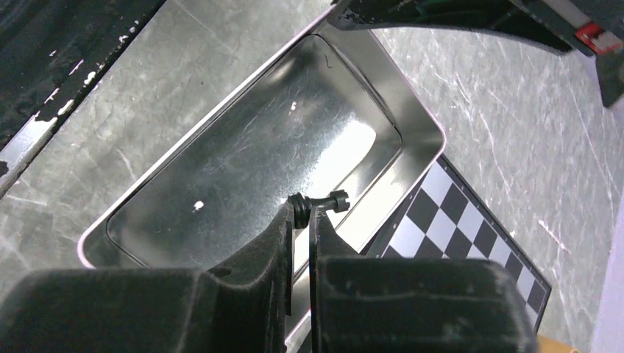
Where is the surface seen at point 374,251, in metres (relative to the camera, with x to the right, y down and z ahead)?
(0.047, 0.064, 0.268)

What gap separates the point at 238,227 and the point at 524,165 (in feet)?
1.24

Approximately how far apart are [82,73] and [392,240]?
25.2 cm

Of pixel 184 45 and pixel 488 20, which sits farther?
pixel 184 45

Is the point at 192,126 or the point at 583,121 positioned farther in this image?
the point at 583,121

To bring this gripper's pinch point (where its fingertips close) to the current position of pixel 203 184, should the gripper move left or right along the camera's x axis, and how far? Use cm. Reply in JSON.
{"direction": "left", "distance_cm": 7.2}

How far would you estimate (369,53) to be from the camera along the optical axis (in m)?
0.24

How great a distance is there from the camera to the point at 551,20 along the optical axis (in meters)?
0.13

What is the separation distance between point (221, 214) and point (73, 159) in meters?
0.09

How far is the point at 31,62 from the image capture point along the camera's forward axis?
6.91 inches

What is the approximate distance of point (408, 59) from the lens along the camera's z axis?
31.7 cm

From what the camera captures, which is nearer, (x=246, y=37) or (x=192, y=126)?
(x=192, y=126)

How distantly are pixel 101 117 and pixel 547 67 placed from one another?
0.54 m

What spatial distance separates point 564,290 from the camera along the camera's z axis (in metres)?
0.45

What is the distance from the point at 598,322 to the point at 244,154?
613 mm

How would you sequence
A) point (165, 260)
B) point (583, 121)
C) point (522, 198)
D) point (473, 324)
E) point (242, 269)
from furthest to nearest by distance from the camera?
point (583, 121) > point (522, 198) > point (165, 260) > point (242, 269) > point (473, 324)

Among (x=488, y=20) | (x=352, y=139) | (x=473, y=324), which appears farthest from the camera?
(x=352, y=139)

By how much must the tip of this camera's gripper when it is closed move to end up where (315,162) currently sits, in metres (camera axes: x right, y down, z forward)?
(0.004, -0.028, 0.109)

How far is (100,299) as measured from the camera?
3.1 cm

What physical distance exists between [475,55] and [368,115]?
0.621ft

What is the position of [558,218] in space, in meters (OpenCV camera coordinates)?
(0.345, 0.062, 0.452)

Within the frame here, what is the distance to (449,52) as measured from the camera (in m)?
0.35

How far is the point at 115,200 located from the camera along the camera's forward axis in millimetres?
193

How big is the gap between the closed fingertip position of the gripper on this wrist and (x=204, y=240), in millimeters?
101

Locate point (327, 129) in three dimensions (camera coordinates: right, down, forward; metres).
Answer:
(0.008, -0.038, 0.265)

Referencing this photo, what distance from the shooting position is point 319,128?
0.26 meters

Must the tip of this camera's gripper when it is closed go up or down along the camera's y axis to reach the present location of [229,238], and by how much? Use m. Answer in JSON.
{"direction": "down", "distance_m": 0.026}
